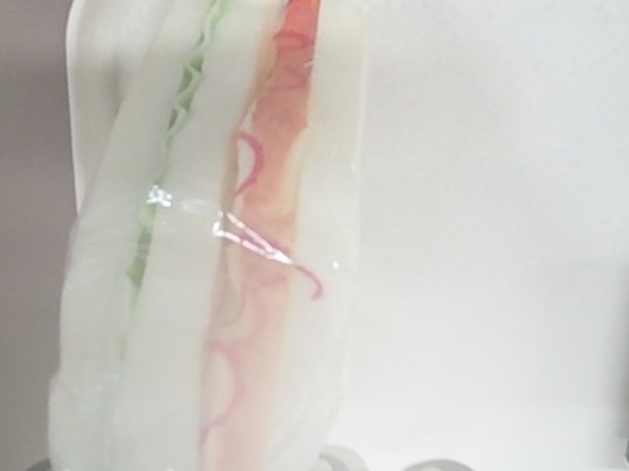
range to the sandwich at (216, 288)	12.7 centimeters.
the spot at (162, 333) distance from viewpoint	12.2 centimeters.
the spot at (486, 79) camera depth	20.5 centimeters.
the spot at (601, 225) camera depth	21.9 centimeters.
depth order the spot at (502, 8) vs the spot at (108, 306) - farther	The spot at (502, 8).
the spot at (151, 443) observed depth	11.4 centimeters.
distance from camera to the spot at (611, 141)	21.0 centimeters.
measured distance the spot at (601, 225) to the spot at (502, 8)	7.4 centimeters.
